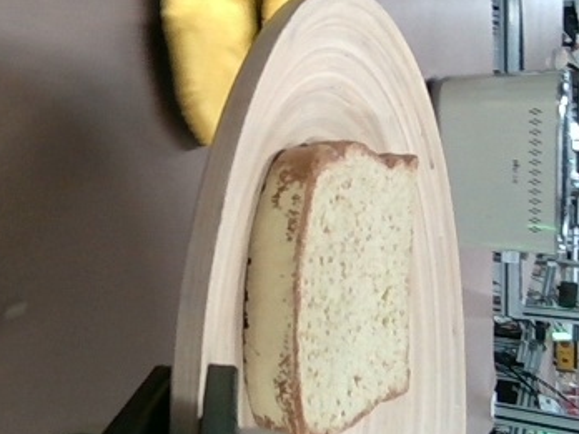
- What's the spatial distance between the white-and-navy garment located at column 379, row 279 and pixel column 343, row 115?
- not in this picture
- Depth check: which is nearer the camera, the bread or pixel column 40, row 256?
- the bread
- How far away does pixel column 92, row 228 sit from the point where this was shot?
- 0.309 metres
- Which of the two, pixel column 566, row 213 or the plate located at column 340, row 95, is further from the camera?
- pixel column 566, row 213
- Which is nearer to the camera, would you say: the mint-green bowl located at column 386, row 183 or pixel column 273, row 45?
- no mint-green bowl in this image
